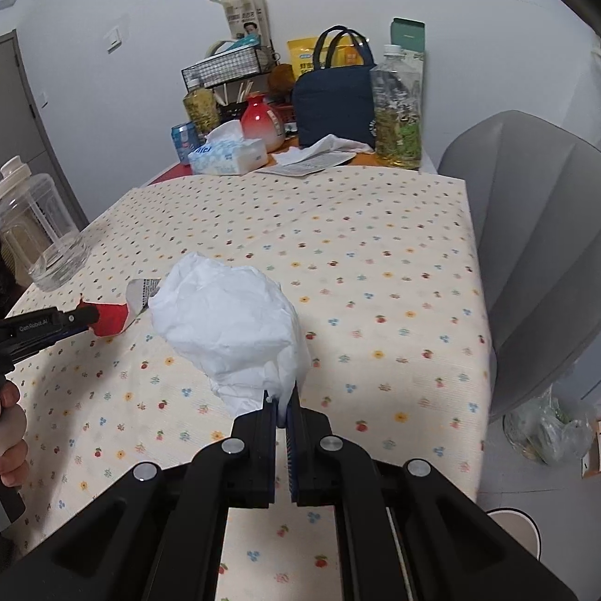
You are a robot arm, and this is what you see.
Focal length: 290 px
(1) Test: the white tissue seen at x=228, y=319 width greater than 7 cm?
Solution: no
(2) From this vantage point, how far off is the white tissue seen at x=228, y=319?
Solution: approx. 11.4 cm
